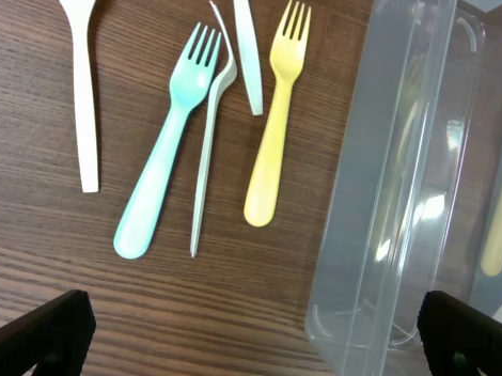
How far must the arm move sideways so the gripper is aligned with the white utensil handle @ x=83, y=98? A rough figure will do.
11 centimeters left

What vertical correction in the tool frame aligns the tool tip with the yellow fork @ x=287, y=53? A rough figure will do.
5 centimeters up

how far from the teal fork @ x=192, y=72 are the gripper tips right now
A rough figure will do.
18 centimeters

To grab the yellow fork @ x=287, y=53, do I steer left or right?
Right

